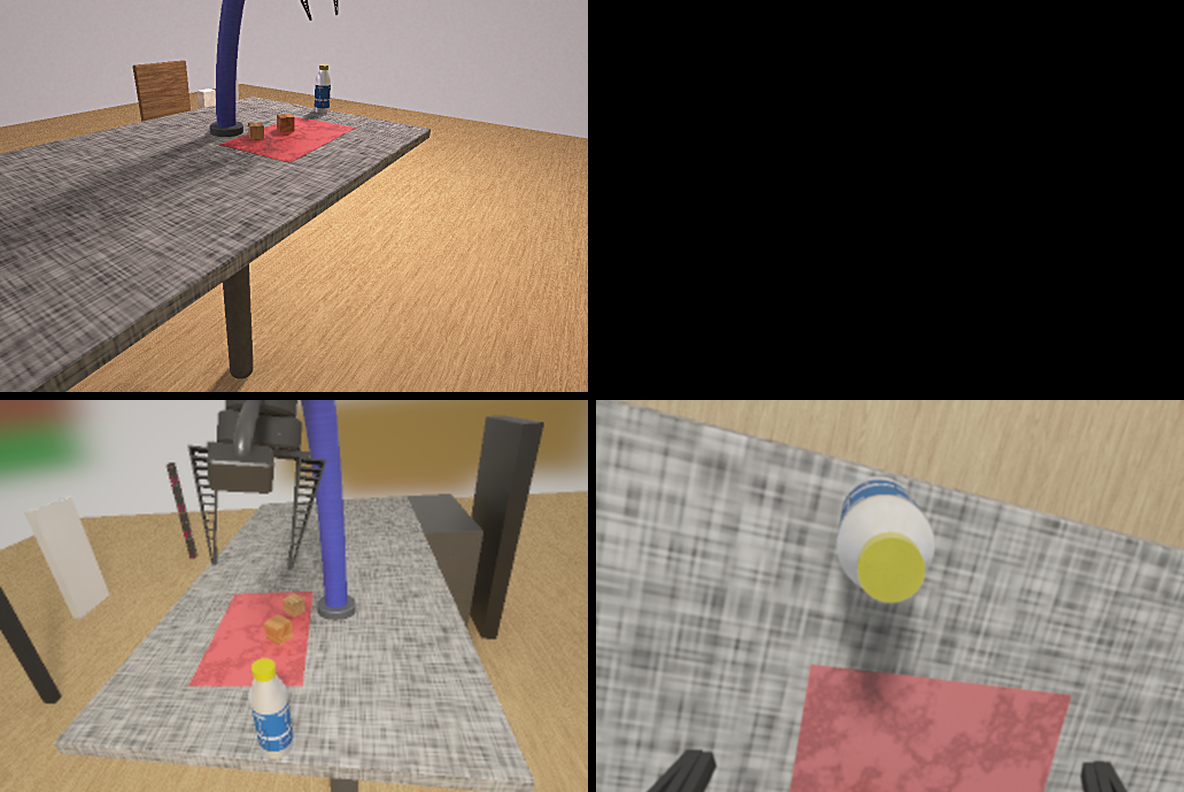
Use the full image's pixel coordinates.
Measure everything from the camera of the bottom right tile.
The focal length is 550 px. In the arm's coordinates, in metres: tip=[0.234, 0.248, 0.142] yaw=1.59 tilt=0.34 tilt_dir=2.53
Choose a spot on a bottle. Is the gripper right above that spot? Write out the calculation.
Bottle: at (887, 549)
Spot straight below the gripper: (875, 577)
Offset right in the picture ≈ 0.005 m
Offset up in the picture ≈ 0.013 m
Picture right, in the arm's axes = (cos(yaw), sin(yaw)) = (cos(1.59), sin(1.59)) = (-0.019, 1.000)
Picture up, in the arm's axes = (-sin(yaw), cos(yaw)) = (-1.000, -0.019)
Move = offset right × picture right + offset up × picture up = 0.005 × (-0.019, 1.000) + 0.013 × (-1.000, -0.019) = (-0.013, 0.005) m
Goal = tip + move = (0.234, 0.248) + (-0.013, 0.005) = (0.221, 0.253) m
Distance to move = √((-0.013)² + 0.005²) = 0.014 m
Lined up (within 0.02 m)? 0.014 < 0.02, so yes
